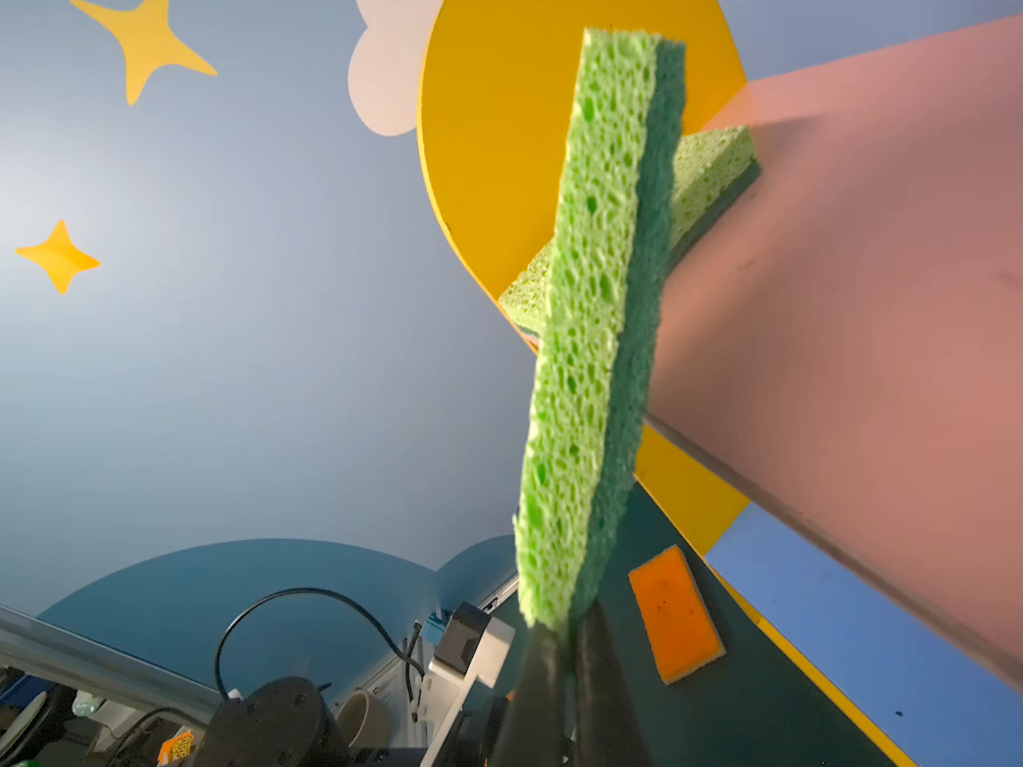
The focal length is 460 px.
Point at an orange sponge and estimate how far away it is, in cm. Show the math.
Pixel: (680, 630)
Edges: (645, 626), (702, 601)
Apparent span = sqrt((702 - 645)**2 + (626 - 601)**2) = 62 px
Physical span ~ 6.8 cm
Depth = focal length * physical span / apparent span = 460 * 6.8 / 62 = 50.5 cm
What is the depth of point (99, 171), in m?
0.425
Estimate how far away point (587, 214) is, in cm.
8.4
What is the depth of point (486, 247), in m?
0.241
